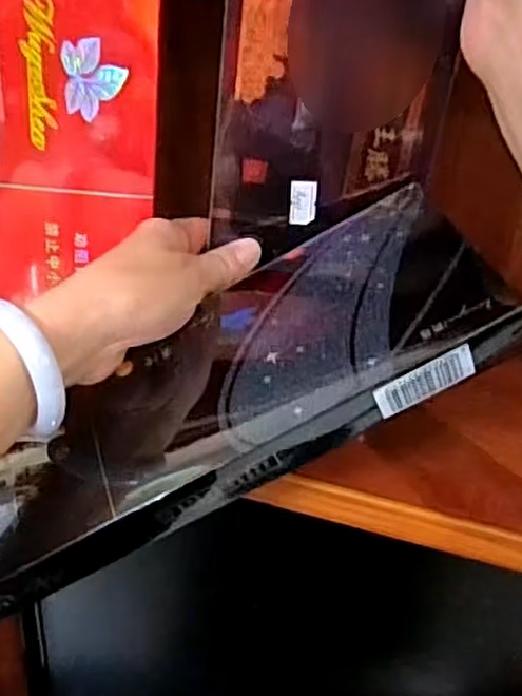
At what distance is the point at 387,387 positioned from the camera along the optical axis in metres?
0.29

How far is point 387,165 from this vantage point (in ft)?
1.16

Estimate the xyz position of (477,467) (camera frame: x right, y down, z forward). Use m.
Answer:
(0.112, 0.064, 0.386)

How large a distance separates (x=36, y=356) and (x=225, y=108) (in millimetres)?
149

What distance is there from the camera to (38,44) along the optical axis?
33.9 centimetres

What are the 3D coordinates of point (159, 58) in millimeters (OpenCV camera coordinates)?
(-48, -132, 348)

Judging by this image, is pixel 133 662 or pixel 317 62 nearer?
pixel 317 62

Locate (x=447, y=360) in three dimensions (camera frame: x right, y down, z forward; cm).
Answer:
(7.3, 0.6, 29.5)

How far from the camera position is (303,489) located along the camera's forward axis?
0.37 metres

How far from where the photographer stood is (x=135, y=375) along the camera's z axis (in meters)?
0.35

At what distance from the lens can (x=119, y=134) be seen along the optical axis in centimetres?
36.1

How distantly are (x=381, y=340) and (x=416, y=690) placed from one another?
1.834 feet

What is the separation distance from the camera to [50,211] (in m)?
0.38

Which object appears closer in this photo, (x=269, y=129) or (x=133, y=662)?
(x=269, y=129)

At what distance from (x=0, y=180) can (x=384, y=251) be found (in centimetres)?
19.2

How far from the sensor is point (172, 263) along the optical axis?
0.34 m

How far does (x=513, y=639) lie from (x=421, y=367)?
1.807 feet

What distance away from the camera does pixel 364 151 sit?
0.35 meters

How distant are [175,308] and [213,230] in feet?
0.20

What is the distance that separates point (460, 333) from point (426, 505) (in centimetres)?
10.8
